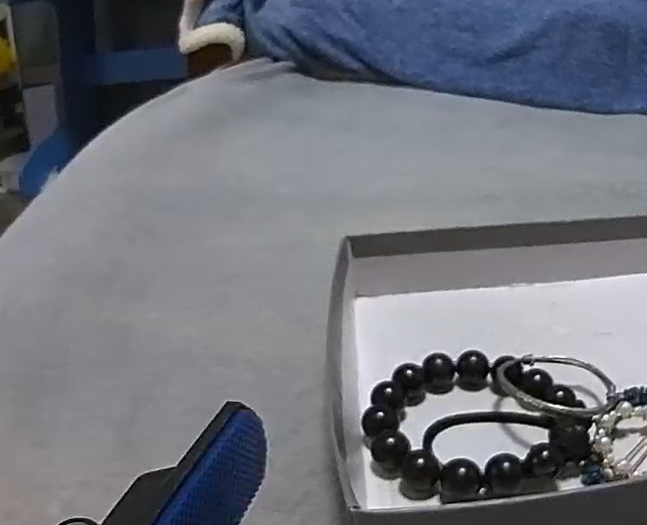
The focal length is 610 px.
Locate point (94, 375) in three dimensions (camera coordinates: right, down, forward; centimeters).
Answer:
(-11.4, 5.3, 28.0)

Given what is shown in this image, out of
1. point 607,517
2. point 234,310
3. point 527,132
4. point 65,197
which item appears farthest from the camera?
point 527,132

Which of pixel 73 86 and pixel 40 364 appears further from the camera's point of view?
pixel 73 86

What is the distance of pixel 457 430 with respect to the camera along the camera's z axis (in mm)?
230

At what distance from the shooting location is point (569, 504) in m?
0.15

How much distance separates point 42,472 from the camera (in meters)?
0.22

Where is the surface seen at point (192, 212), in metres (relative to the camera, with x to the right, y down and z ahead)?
(-0.102, -0.037, 0.463)

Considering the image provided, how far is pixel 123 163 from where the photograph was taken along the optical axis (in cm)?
55.2

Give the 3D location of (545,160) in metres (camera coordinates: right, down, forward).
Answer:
(0.208, -0.097, 0.546)

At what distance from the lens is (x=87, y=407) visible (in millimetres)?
260

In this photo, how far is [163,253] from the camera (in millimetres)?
401

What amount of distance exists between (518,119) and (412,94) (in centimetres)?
22.3

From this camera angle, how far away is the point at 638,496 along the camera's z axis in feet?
0.49

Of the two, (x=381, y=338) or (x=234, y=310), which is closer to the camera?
(x=381, y=338)

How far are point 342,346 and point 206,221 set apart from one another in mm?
223

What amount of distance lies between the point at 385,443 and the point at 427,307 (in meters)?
0.12

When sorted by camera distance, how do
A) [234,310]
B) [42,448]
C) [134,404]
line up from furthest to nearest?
1. [234,310]
2. [134,404]
3. [42,448]

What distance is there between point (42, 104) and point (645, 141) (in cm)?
177.7

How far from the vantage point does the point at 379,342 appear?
0.29m

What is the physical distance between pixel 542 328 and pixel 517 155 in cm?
31.8

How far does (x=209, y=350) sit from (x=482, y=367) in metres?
0.13

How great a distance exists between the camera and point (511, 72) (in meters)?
0.89
